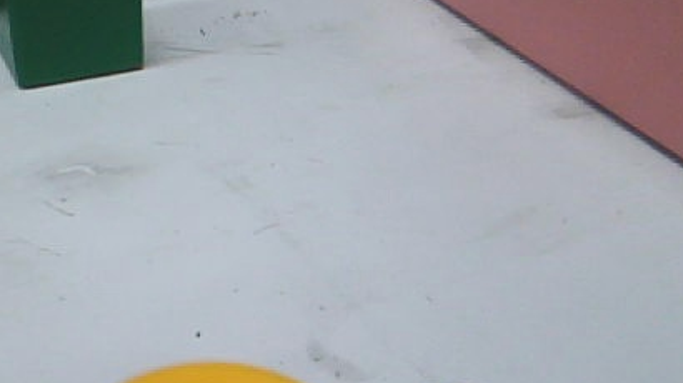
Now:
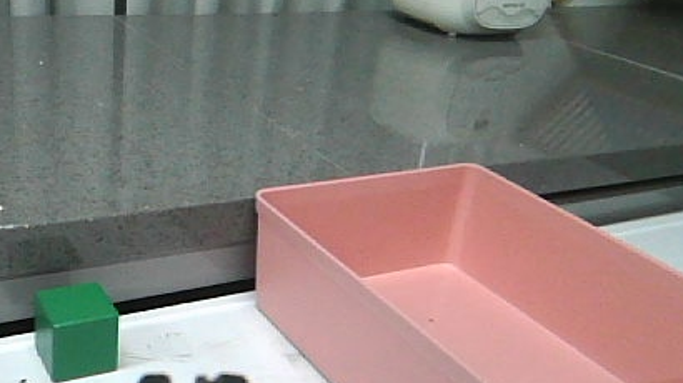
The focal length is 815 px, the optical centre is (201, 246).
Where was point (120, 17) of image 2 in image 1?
out of view
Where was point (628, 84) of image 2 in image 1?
out of view
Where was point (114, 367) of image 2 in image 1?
[137, 62]
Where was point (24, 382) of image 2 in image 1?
out of view
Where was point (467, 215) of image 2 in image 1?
out of view
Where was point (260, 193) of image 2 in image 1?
out of view
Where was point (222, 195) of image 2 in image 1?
out of view
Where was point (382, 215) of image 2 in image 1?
out of view
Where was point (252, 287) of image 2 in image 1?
out of view
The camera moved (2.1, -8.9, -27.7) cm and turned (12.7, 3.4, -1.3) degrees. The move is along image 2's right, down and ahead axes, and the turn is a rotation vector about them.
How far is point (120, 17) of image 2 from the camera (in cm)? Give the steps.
In image 1: out of view, so can't triangulate
Depth ≈ 118.9 cm
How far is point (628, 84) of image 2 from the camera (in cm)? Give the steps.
In image 1: out of view, so can't triangulate
Depth ≈ 108.8 cm
